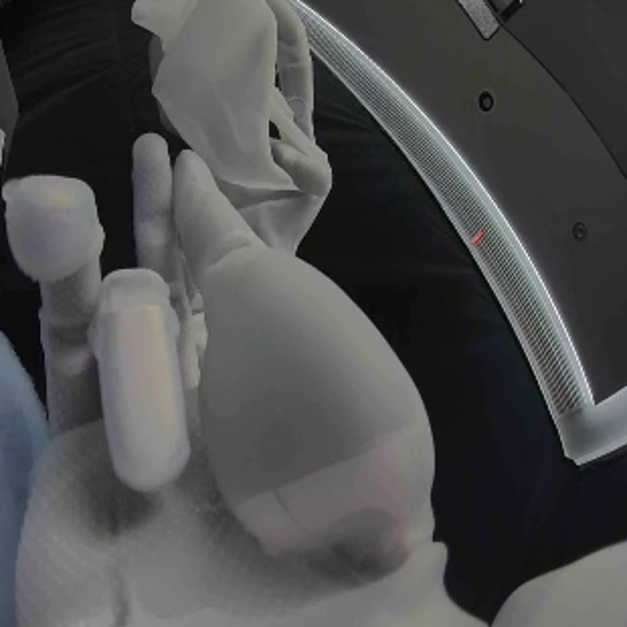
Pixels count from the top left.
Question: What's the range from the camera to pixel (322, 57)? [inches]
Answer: Around 58.7 in.

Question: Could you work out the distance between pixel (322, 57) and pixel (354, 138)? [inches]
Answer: Around 27.1 in.

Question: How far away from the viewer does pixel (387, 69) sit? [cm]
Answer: Around 126.8 cm.

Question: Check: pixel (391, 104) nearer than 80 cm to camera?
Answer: No.

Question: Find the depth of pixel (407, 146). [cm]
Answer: Around 135.0 cm.

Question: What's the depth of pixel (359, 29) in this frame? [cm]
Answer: Around 126.8 cm.

